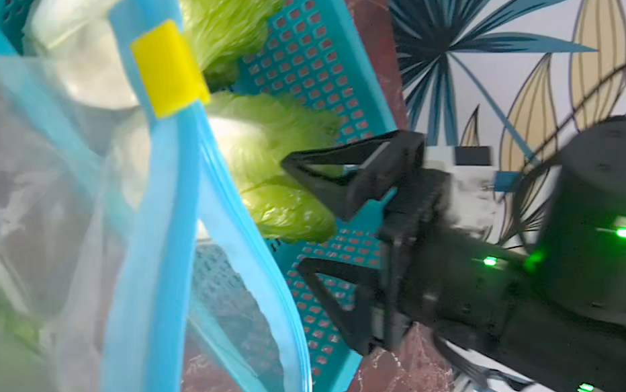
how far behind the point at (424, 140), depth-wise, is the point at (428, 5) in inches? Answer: ~16.0 inches
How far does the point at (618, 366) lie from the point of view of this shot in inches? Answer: ~8.9 inches
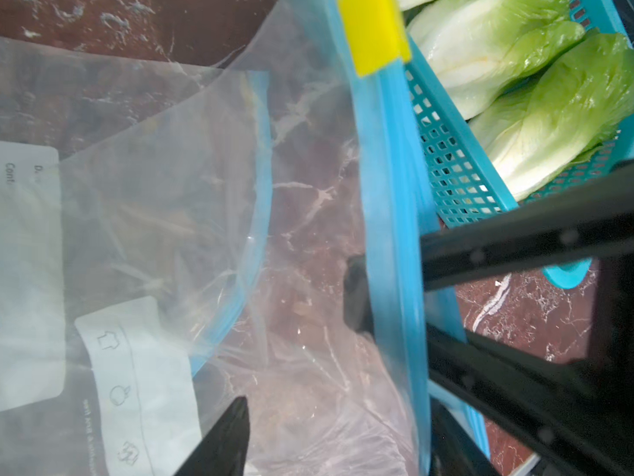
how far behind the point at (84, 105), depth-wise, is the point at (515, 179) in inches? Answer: ~1.9 inches
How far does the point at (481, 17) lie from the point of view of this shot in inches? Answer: ~8.9 inches
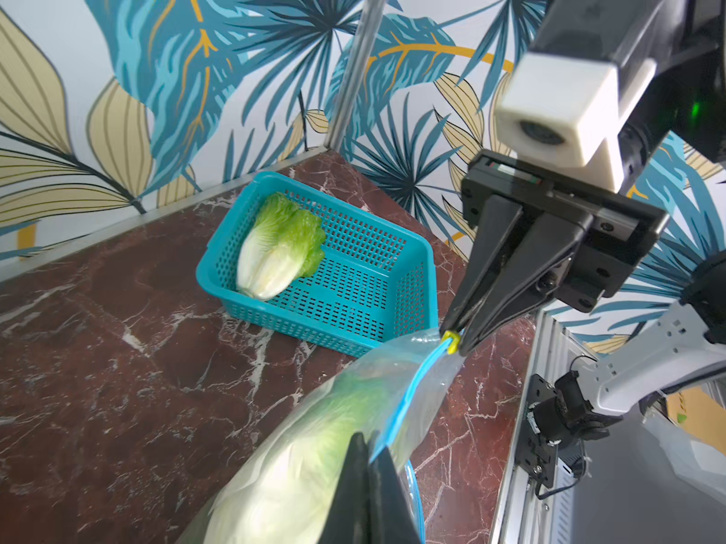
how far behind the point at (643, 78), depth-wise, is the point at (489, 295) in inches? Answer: ~2.2 inches
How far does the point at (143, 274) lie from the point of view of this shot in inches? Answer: ~18.5 inches
